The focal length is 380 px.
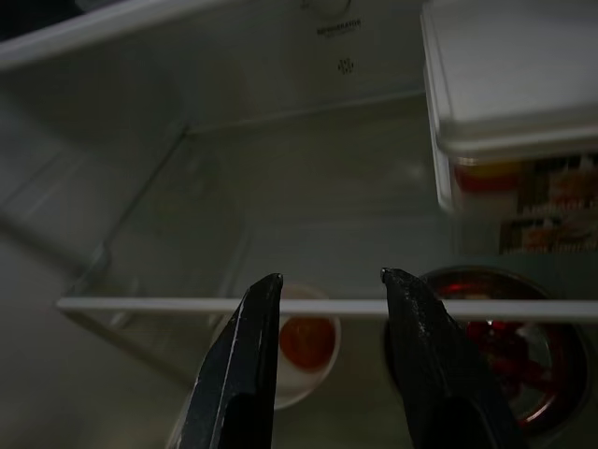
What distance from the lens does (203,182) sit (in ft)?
1.65

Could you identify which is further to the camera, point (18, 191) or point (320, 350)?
point (320, 350)

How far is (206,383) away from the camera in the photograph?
70 mm

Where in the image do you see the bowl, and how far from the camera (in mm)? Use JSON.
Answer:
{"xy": [499, 350], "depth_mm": 373}

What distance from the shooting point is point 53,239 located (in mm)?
303

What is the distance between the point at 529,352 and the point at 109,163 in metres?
0.44

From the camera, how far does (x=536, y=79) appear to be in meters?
0.18

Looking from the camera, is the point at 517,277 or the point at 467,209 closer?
the point at 467,209

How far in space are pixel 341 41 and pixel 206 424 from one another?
1.291ft

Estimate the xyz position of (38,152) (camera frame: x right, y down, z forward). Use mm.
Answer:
(-205, -53, 298)

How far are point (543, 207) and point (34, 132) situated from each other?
0.35m

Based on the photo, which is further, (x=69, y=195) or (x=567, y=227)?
(x=69, y=195)

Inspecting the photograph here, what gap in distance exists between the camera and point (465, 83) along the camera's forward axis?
199 millimetres

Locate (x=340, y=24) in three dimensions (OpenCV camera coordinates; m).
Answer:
(0.042, -0.193, 0.374)

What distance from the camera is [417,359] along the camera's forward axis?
81 mm

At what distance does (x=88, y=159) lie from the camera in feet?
1.12

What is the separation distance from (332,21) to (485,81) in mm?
229

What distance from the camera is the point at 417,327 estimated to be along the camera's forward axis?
0.08 meters
